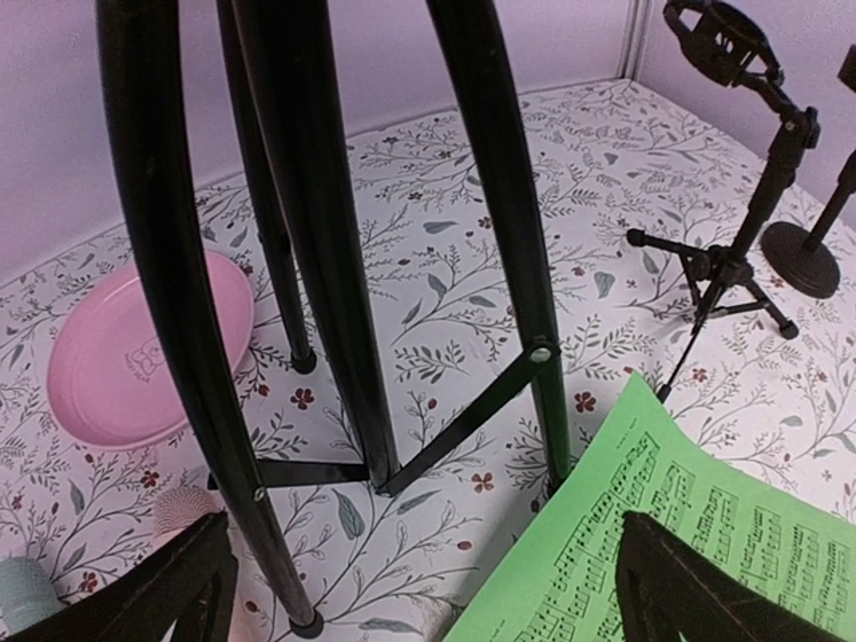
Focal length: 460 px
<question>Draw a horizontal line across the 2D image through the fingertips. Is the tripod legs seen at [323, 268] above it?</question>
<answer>Yes</answer>
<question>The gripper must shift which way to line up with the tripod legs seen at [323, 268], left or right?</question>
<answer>Left</answer>
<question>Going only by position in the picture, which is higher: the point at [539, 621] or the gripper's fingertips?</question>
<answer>The gripper's fingertips</answer>
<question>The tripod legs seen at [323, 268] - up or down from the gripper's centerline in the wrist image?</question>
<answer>Up</answer>
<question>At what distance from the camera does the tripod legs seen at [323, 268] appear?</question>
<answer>Around 12.1 cm</answer>
